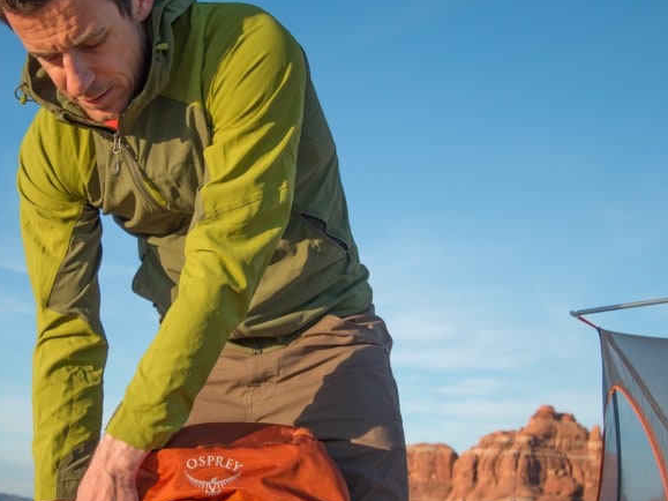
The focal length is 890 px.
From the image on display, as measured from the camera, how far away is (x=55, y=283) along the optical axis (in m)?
2.20

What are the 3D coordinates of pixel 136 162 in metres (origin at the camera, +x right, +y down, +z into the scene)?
(-0.46, -0.21, 2.04)

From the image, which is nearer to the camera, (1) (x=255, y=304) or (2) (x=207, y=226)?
(2) (x=207, y=226)

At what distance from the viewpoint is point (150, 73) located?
1.90m

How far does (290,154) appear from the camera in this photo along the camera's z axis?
1.90 meters

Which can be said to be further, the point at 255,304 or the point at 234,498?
the point at 255,304

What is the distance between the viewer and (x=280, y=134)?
6.24 feet

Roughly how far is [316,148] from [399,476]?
82cm

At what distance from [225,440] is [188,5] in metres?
1.00

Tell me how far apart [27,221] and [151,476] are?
82 cm

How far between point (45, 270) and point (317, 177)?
0.74 meters

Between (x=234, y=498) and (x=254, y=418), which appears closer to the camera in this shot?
(x=234, y=498)

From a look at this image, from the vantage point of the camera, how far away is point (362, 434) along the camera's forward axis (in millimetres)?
2115

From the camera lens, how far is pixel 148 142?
6.60ft

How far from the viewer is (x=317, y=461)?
73.4 inches

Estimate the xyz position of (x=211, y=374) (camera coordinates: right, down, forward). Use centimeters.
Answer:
(-32, 33, 230)

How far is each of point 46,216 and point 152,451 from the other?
0.72 m

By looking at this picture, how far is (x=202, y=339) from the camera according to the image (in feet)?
5.62

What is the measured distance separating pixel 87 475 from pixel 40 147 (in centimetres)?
87

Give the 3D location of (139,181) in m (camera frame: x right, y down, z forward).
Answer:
(-0.46, -0.16, 2.07)

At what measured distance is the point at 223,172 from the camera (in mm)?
1836
